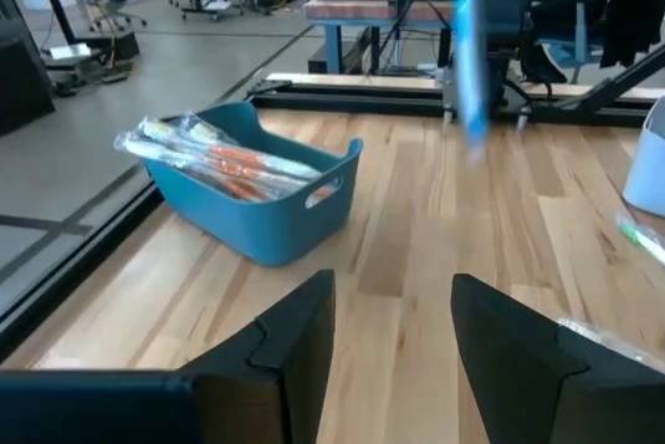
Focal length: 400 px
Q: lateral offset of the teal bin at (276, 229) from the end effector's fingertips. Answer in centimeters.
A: 7.8 centimetres to the left
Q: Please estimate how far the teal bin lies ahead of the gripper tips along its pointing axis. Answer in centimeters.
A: 20.7 centimetres
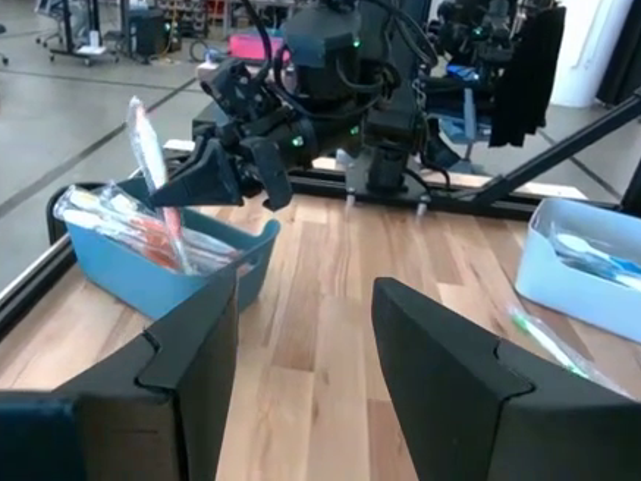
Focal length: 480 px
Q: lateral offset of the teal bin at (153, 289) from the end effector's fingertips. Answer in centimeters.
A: 11.1 centimetres to the left
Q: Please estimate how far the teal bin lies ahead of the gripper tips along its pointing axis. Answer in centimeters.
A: 28.1 centimetres
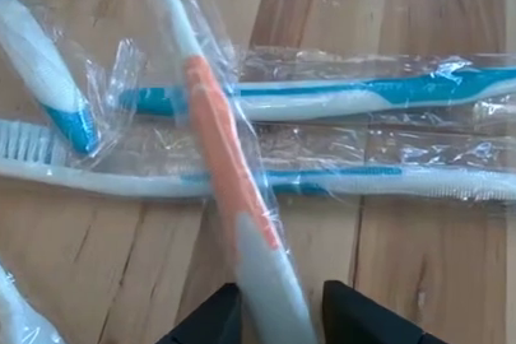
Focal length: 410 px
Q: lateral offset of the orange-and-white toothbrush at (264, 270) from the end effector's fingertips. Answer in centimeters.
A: 0.7 centimetres to the left
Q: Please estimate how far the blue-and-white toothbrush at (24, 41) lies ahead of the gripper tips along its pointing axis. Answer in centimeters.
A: 3.7 centimetres
